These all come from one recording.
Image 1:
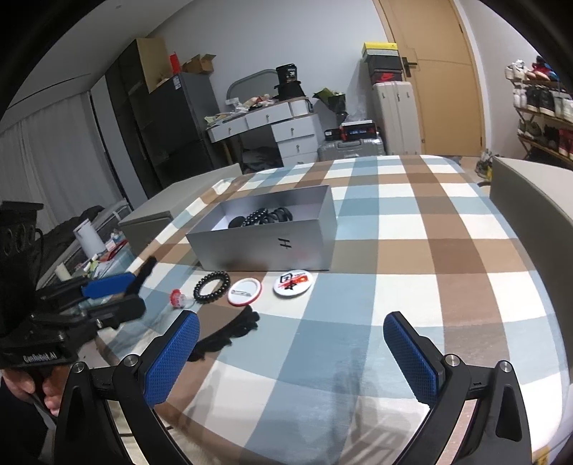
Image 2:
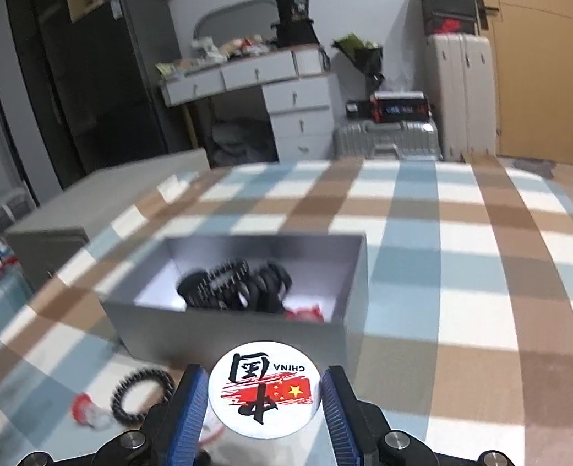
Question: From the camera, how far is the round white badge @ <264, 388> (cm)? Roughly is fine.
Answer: Roughly 11 cm.

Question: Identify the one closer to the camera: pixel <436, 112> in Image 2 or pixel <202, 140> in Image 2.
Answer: Pixel <436, 112> in Image 2.

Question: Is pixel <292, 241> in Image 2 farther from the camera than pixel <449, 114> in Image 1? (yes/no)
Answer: No.

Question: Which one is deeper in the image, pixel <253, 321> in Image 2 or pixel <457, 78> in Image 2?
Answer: Pixel <457, 78> in Image 2.

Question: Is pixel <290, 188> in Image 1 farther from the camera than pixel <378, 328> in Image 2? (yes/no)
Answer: Yes.

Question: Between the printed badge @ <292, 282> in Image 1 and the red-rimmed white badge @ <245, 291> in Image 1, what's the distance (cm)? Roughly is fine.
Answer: Roughly 6 cm.

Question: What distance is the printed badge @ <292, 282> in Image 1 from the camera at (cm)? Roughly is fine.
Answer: Roughly 23 cm.

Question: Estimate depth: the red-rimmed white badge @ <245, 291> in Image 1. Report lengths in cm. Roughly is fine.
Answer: Roughly 24 cm.

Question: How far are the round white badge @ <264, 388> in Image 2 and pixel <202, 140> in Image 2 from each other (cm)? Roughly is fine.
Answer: Roughly 218 cm.

